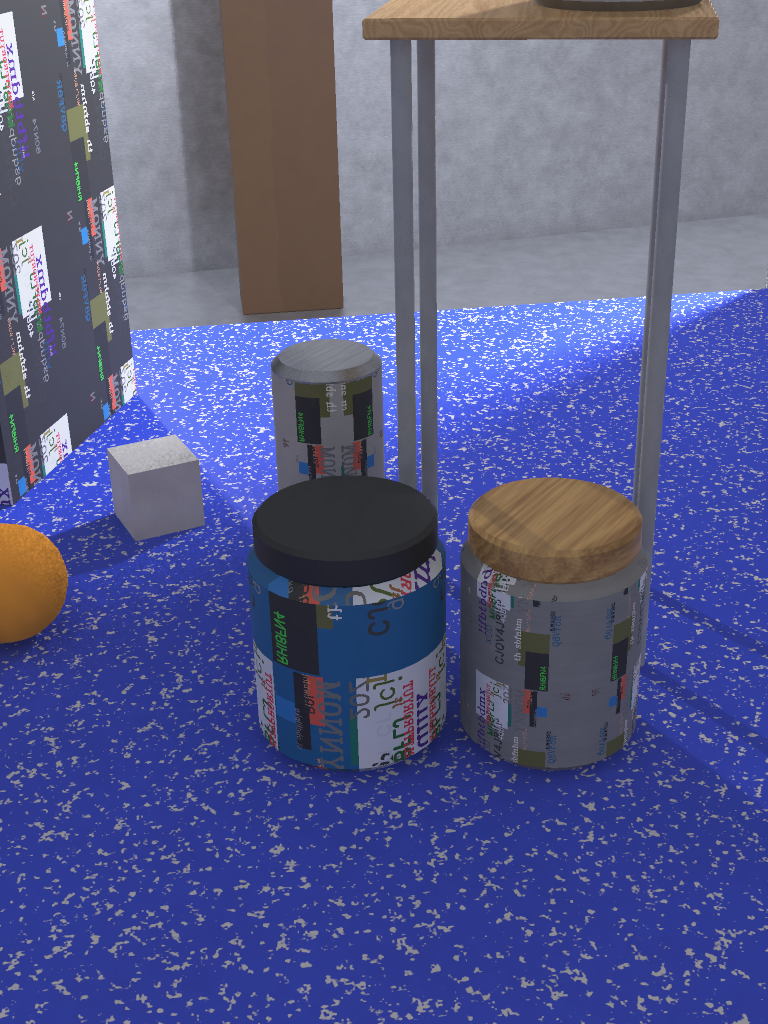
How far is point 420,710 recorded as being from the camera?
568 millimetres

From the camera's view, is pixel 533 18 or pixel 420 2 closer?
pixel 533 18

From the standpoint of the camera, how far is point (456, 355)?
40.56 inches

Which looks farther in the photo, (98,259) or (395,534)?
(98,259)

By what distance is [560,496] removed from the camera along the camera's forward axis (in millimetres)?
567

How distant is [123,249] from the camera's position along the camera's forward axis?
3759 millimetres

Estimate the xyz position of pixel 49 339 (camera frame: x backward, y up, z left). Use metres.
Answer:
(-0.838, 0.106, 0.206)

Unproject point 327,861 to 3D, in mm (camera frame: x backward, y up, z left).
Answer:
(-524, -135, 22)

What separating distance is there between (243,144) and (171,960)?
3010 millimetres

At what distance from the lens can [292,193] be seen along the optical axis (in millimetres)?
3358

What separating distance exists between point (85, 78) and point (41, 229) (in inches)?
4.38

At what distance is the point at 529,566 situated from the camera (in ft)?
1.731

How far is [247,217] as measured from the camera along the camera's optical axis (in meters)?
3.368

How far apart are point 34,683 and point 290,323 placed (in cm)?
53.0

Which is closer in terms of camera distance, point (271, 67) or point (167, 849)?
point (167, 849)

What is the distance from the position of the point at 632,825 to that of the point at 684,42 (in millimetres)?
304

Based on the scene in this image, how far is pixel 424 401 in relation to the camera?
0.680m
